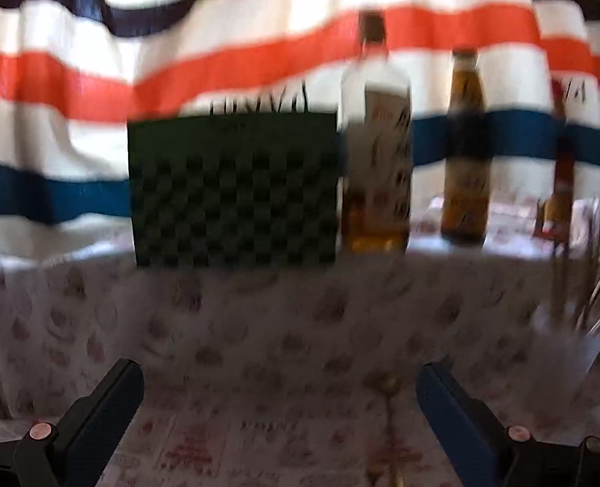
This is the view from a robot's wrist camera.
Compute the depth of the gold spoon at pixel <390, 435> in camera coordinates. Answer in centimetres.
24.4
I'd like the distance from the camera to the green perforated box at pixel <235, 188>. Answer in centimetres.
24.9
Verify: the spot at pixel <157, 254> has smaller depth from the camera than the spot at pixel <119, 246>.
yes
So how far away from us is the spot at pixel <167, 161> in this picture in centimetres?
23.8
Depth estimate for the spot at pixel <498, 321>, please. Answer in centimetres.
32.5
